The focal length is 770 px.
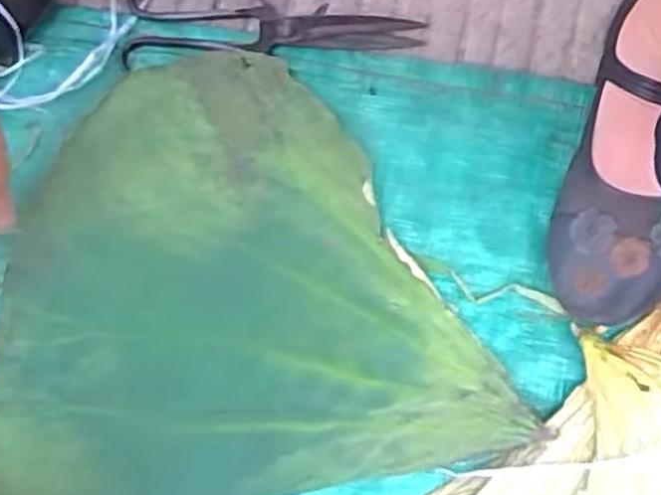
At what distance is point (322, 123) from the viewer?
500 mm

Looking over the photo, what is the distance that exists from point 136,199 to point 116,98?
7.0 centimetres

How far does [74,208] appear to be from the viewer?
1.677 ft

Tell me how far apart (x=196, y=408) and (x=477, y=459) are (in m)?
0.171

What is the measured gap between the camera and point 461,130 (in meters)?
0.509

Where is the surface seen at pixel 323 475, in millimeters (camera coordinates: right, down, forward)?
(-4, 137, 481)

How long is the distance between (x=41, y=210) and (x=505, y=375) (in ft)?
1.023

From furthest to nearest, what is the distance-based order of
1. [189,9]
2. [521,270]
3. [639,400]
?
[189,9], [521,270], [639,400]

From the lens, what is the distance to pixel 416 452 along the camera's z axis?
47.6cm

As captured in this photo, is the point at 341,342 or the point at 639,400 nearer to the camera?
the point at 639,400

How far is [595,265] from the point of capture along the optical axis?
0.449 m

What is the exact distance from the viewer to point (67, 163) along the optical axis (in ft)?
1.687

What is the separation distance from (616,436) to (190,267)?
0.273 meters

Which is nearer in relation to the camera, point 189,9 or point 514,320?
point 514,320

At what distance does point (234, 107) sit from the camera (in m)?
0.507

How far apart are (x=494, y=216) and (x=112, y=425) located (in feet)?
0.875

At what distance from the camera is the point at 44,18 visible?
0.541 m

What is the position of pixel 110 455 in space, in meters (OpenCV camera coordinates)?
(-0.127, 0.120, 0.466)

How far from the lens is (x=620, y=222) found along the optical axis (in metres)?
0.447

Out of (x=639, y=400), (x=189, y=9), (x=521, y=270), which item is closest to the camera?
(x=639, y=400)

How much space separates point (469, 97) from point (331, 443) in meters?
0.241

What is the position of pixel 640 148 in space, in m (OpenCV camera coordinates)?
(0.179, -0.057, 0.436)

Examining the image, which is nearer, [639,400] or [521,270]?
[639,400]
